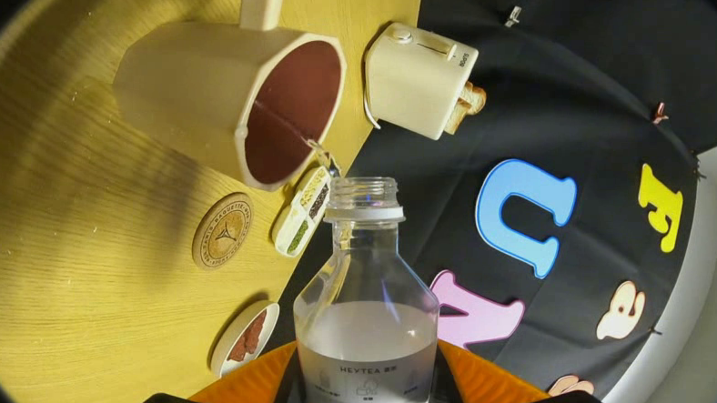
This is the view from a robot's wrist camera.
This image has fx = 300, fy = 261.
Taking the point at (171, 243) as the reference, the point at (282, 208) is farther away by 18.1 centimetres.
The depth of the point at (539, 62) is 83.4 centimetres.
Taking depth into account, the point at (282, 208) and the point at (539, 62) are 106.8 centimetres apart.
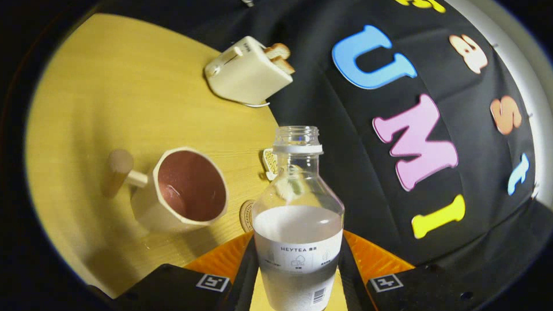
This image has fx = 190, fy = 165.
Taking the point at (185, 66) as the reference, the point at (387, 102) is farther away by 18.6 centimetres.
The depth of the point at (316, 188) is 10.7 centimetres.
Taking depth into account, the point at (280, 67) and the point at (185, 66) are 27.0 centimetres apart.
